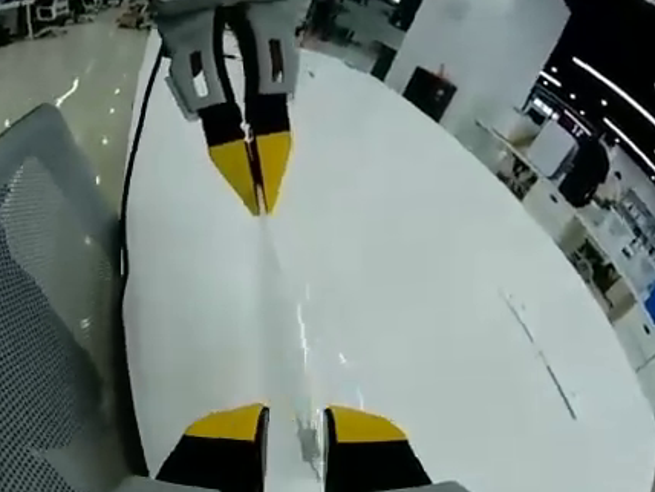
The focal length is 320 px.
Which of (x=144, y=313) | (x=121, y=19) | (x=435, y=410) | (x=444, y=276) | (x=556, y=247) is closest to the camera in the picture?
(x=144, y=313)

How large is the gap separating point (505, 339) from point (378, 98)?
1061 mm

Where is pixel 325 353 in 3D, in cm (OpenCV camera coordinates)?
(-0.1, 10.8, 31.2)

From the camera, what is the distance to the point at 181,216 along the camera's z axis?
0.361m

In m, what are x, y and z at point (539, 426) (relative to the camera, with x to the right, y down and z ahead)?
(0.320, 0.259, 0.342)

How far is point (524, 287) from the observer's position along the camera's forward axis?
594 mm

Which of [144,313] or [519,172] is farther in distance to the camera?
[519,172]

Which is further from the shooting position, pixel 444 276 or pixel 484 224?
pixel 484 224

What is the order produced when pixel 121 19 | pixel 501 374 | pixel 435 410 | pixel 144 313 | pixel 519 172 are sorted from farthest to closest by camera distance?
pixel 121 19
pixel 519 172
pixel 501 374
pixel 435 410
pixel 144 313

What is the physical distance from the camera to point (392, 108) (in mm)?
1167

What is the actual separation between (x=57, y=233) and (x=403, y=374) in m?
0.389

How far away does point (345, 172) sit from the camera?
1.975 feet

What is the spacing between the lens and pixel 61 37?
102.29 inches

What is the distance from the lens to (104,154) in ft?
5.130

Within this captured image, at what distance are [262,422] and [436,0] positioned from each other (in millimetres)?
2803

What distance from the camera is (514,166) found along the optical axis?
230.1 cm

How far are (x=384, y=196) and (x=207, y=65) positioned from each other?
1.577 ft

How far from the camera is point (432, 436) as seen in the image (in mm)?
285

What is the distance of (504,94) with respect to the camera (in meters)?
2.085

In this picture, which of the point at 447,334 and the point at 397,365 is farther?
the point at 447,334

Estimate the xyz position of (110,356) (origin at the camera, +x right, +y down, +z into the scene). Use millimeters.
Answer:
(-189, 99, 227)

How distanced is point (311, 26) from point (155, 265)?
224.78 inches

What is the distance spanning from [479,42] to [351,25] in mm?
3141
